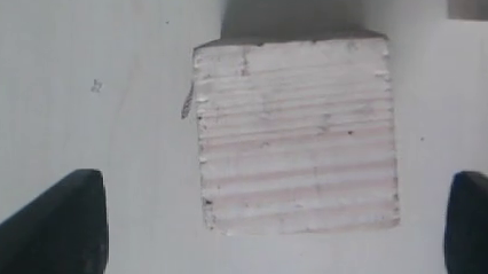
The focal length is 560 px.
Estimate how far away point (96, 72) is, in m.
0.194
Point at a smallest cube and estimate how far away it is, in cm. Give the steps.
Position in the image: (296, 114)
Edges: (198, 140), (393, 129)
Size in the image = sqrt((393 - 198)^2 + (140 - 129)^2) = 195 px
Real size ≈ 4.9 cm
Distance = focal length * real size / size in the image = 560 * 4.9 / 195 = 14.1 cm
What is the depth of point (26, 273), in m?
0.080
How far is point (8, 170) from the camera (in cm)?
19.9
